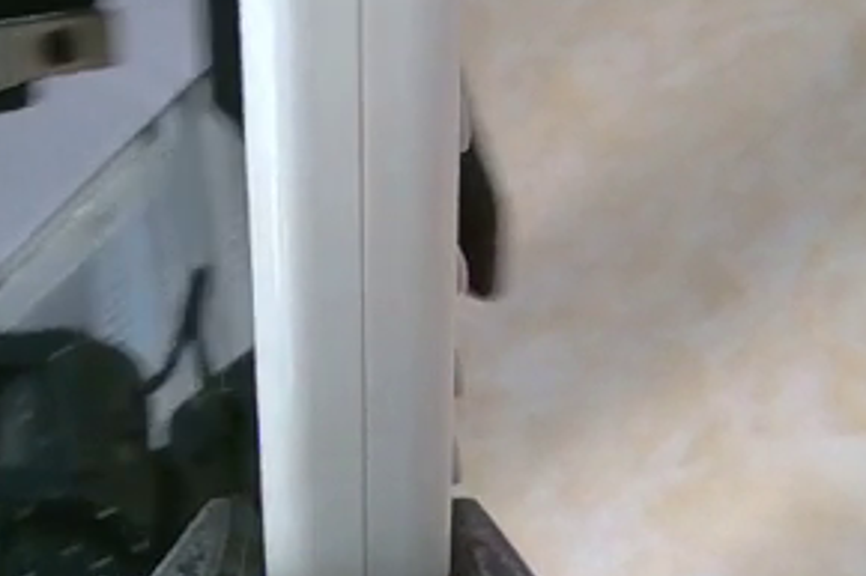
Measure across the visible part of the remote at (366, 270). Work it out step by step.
Real size ~ 1.6 cm
Edges: (255, 270), (455, 270)
Size in the image = 455 - 255 = 200 px
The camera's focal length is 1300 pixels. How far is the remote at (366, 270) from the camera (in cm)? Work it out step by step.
Depth = focal length * real size / size in the image = 1300 * 1.6 / 200 = 10.4 cm
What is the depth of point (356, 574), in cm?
11.1
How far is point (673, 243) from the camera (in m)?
0.446
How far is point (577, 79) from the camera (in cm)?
51.0
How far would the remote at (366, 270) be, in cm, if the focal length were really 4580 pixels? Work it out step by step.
Depth = focal length * real size / size in the image = 4580 * 1.6 / 200 = 36.6 cm
